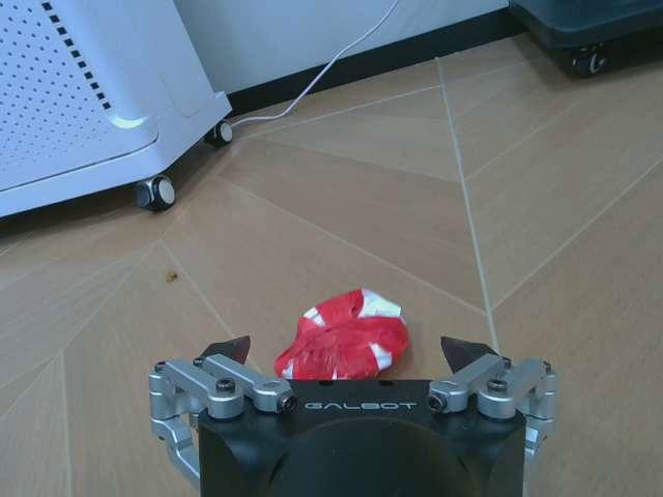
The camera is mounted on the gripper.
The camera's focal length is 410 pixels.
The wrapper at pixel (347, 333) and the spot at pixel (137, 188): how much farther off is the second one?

37 centimeters

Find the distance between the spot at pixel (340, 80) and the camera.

99 centimeters

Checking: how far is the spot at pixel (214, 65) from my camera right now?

104 centimeters

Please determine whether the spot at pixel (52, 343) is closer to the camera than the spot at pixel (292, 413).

No

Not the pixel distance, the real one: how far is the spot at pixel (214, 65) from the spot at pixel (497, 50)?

68 centimeters

